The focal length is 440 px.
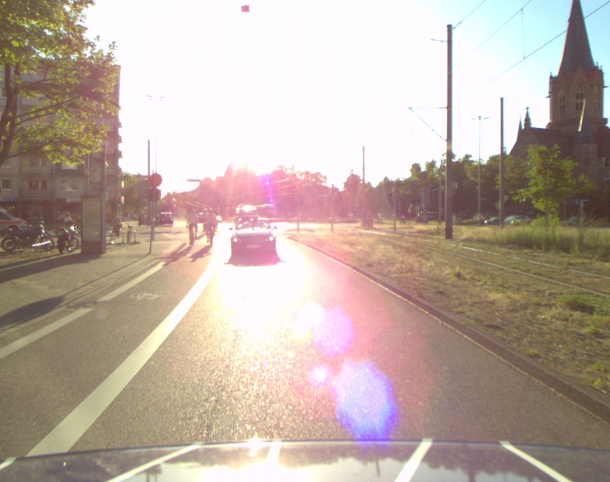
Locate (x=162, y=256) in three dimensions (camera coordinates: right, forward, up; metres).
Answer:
(-5.56, 16.69, -0.60)

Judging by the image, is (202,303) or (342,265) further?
(342,265)

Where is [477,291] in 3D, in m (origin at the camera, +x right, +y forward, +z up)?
(3.28, 8.92, -0.95)

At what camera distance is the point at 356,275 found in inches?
449

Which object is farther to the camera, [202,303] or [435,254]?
[435,254]

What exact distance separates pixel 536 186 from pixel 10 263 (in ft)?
75.8

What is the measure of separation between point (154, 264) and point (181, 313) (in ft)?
25.9

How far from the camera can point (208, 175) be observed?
61.0m

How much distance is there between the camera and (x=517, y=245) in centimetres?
1830

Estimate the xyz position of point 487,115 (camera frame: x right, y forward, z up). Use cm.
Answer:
(2386, 6001, 1670)

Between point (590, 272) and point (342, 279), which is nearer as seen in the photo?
point (342, 279)

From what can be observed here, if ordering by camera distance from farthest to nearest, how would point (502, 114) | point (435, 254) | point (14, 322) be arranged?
point (502, 114) > point (435, 254) > point (14, 322)

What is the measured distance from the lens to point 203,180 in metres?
60.7

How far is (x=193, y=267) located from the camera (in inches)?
557

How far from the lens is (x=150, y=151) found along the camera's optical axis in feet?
190

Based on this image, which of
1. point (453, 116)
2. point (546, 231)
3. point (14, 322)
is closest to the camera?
point (14, 322)

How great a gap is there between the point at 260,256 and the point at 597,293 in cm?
1090

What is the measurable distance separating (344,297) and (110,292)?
5333 mm

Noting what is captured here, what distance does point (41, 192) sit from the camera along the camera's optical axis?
171 feet

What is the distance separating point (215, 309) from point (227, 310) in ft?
0.99

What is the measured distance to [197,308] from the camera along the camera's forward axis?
8053 mm

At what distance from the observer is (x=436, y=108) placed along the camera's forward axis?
2371 centimetres

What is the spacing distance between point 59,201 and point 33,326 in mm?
57268
